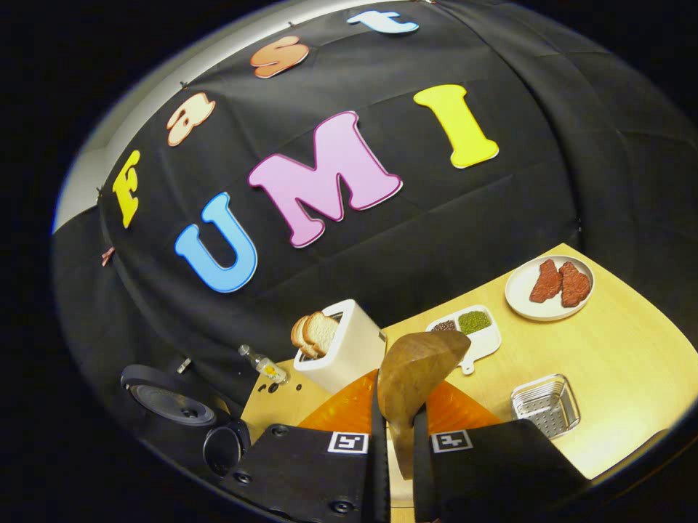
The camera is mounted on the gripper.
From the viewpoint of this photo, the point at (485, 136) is 505 mm away.
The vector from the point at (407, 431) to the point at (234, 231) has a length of 705 mm.
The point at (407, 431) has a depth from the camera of 73 mm.
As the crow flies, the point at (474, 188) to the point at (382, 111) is 363 mm.
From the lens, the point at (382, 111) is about 509 mm away.
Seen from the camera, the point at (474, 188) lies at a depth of 563 mm.
